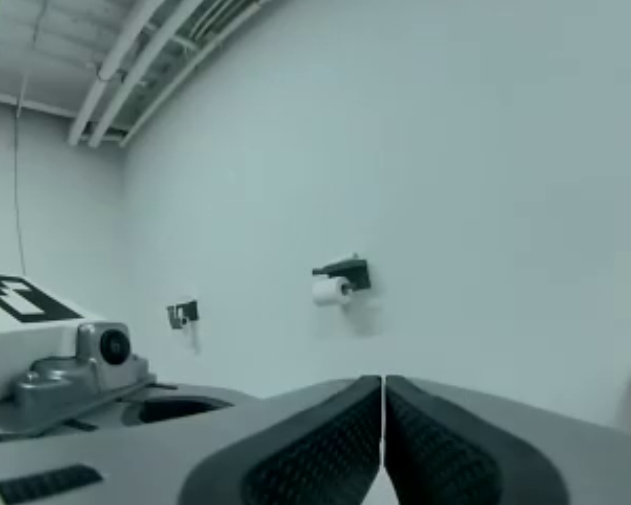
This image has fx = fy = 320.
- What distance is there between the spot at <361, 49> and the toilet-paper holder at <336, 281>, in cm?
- about 86.4 centimetres
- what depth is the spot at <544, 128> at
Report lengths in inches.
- about 26.0 inches
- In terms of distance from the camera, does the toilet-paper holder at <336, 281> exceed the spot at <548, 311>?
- yes
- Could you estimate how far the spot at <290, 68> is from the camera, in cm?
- about 128.7 centimetres
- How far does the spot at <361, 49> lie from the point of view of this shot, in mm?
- about 1041 millimetres
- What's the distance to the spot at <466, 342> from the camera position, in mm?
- about 826 millimetres
